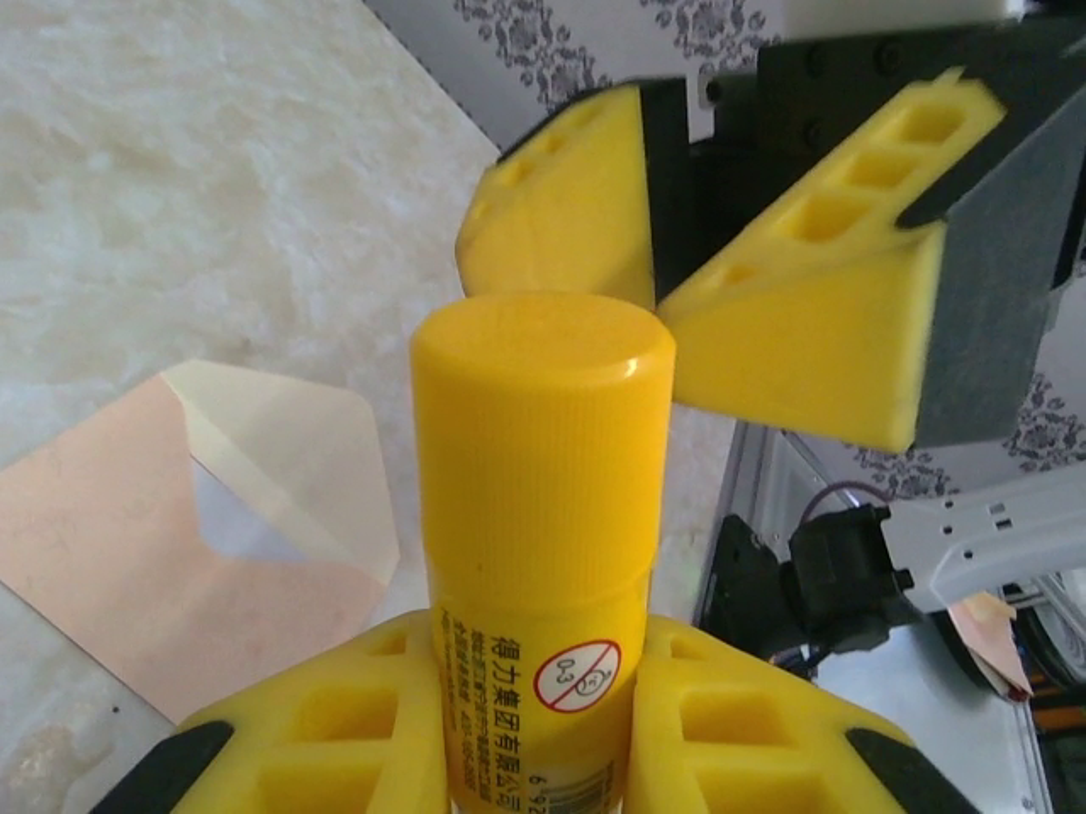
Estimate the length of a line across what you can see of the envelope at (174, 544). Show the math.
True span ≈ 18.1 cm
Opposite edges: (38, 611), (378, 446)
Apparent span = √((378 - 38)² + (611 - 446)²) = 378 px
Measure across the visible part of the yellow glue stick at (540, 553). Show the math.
True span ≈ 2.3 cm
Opposite edges: (426, 553), (654, 553)
Apparent span = 654 - 426 = 228 px
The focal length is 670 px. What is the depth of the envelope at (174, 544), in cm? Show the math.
Depth = focal length · true span / apparent span = 670 · 18.1 / 378 = 32.1 cm
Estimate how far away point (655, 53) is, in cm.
61.7
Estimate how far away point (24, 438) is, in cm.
28.4
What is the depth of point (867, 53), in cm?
13.3
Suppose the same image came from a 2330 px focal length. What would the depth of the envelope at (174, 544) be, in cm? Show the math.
Depth = focal length · true span / apparent span = 2330 · 18.1 / 378 = 111.6 cm
